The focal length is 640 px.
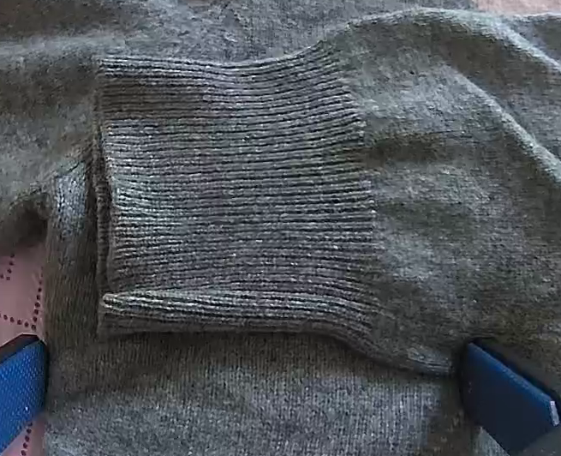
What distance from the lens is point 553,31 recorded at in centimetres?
17.5

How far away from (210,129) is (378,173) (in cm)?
4.2

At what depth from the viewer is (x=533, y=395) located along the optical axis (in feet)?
0.34

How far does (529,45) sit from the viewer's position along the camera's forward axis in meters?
0.17

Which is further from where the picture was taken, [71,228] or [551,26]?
[551,26]

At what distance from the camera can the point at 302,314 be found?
13.9cm

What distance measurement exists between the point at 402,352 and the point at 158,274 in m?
0.06

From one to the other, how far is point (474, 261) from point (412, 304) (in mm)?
19

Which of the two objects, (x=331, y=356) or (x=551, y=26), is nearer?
(x=331, y=356)

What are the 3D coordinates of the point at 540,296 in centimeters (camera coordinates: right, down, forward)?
(6.3, 1.7, 14.5)

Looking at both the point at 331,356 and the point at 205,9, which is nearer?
the point at 331,356

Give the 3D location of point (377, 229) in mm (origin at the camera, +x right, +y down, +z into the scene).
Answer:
(23, 0, 148)

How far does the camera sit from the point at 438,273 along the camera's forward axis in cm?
14.5

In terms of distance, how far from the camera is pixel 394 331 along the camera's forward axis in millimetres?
140

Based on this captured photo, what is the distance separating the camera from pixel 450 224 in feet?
0.49

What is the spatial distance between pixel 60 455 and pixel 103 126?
0.08 m

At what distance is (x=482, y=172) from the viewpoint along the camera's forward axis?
15.3cm

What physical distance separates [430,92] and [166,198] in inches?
2.90

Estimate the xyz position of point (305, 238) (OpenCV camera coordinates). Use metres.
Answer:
(0.006, 0.002, 0.146)

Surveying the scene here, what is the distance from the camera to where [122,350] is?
13.7cm

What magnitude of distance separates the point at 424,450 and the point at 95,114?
112mm
